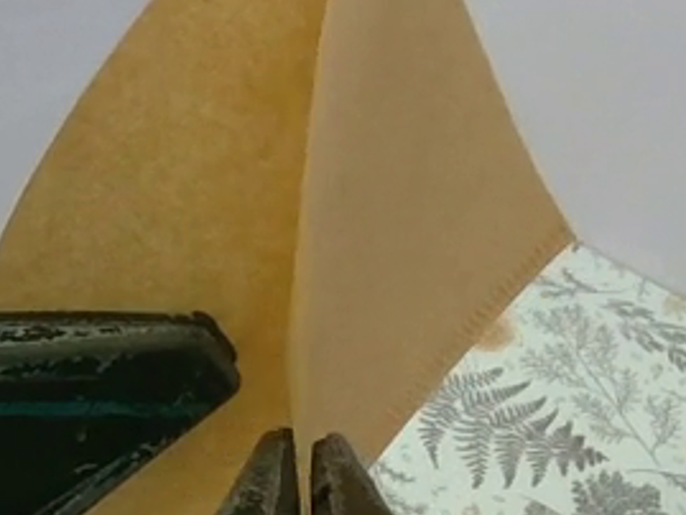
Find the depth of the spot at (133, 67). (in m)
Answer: It's about 0.111 m away.
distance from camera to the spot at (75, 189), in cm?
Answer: Roughly 11.5 cm.
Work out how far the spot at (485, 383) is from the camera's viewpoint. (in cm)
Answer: Close to 69.9 cm.
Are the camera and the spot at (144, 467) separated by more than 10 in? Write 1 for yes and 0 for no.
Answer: 0
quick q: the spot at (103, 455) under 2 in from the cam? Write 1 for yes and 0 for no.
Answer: 0
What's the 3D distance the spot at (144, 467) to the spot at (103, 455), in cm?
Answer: It comes to 1.7 cm.
